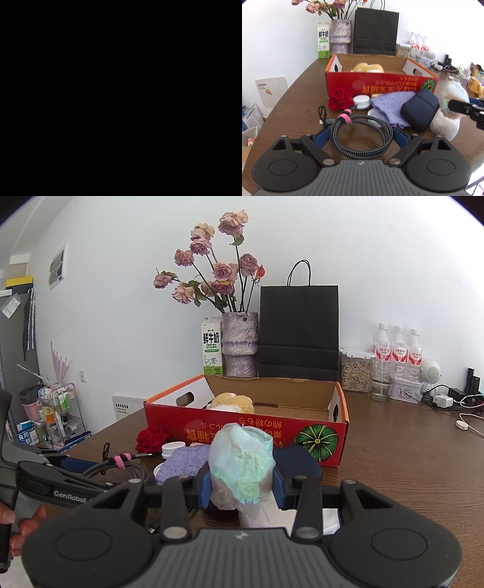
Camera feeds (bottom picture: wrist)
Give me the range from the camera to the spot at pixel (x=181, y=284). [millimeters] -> 608 mm.
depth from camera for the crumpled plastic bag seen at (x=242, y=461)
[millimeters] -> 117 mm.
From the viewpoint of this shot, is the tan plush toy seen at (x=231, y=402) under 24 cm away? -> No.
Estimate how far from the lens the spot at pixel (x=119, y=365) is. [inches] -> 44.9 in.
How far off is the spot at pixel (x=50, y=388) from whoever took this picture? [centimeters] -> 134.1 cm.
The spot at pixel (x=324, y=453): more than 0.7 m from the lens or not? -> No.
